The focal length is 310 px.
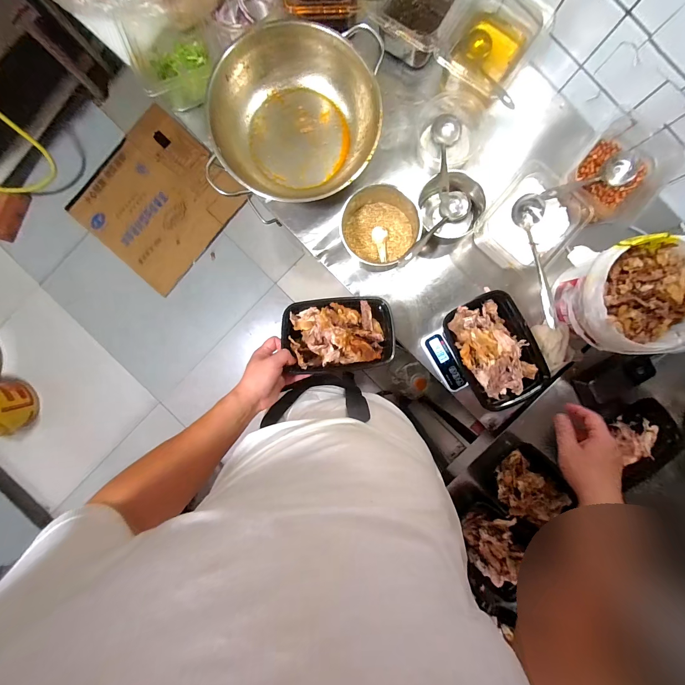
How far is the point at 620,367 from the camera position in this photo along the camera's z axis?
2.064 ft

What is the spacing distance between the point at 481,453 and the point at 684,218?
64.8 cm

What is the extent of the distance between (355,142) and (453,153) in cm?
21.2

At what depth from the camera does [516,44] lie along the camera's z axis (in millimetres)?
596

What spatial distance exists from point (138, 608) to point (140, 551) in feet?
0.20

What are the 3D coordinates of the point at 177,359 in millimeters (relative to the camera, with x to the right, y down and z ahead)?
(-783, 80, 1459)

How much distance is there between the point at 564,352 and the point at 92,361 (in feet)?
6.74

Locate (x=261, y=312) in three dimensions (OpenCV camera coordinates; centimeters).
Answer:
(-38.4, -14.3, 145.5)

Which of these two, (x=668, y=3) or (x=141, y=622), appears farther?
(x=668, y=3)

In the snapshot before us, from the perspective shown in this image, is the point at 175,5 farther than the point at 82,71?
No

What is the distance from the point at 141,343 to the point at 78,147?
0.95m

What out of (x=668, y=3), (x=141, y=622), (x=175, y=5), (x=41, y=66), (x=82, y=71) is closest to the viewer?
(x=141, y=622)

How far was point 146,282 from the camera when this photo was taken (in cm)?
149.5

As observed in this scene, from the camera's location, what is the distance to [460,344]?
1.946ft

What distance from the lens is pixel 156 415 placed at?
143.8 cm

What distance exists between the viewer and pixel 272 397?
0.55m

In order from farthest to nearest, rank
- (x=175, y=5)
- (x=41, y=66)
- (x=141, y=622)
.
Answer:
(x=41, y=66) > (x=175, y=5) > (x=141, y=622)

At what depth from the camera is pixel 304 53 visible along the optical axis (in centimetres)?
61.2

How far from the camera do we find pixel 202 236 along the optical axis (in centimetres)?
145.2

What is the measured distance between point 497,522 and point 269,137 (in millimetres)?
959

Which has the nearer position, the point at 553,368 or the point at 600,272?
the point at 600,272

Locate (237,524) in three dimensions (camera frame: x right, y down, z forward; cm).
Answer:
(-7.9, 13.7, 23.1)

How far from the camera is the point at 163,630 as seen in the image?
6.29 inches
